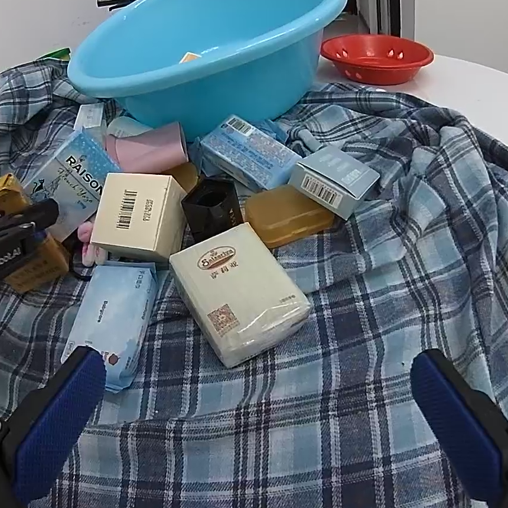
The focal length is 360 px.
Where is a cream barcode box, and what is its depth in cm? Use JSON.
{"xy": [138, 216], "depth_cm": 22.1}
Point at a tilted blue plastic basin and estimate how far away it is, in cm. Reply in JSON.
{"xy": [233, 98], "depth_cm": 29.4}
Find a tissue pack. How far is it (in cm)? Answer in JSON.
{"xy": [116, 311], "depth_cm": 20.3}
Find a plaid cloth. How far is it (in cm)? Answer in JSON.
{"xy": [316, 440], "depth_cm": 15.8}
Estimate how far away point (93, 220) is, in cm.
26.5
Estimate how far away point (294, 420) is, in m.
0.166
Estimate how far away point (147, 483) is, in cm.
15.2
